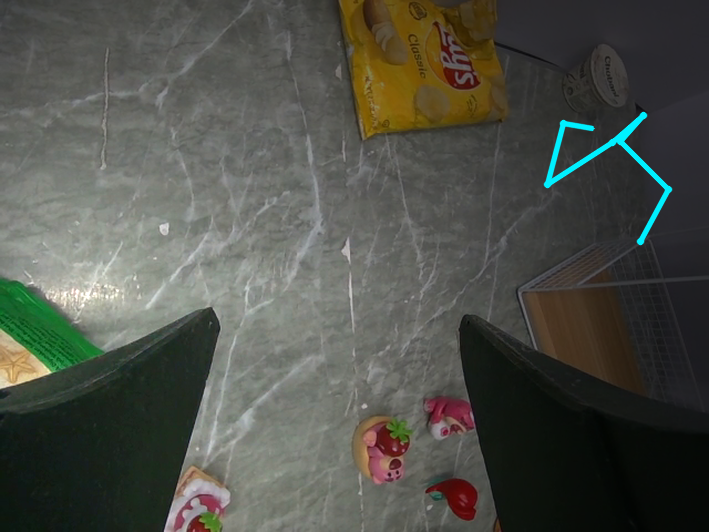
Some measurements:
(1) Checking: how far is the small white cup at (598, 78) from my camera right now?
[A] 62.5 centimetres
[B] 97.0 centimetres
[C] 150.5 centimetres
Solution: A
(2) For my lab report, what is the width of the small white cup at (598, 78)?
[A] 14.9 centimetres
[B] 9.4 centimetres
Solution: B
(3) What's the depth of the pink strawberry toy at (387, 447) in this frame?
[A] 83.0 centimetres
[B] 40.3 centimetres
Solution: B
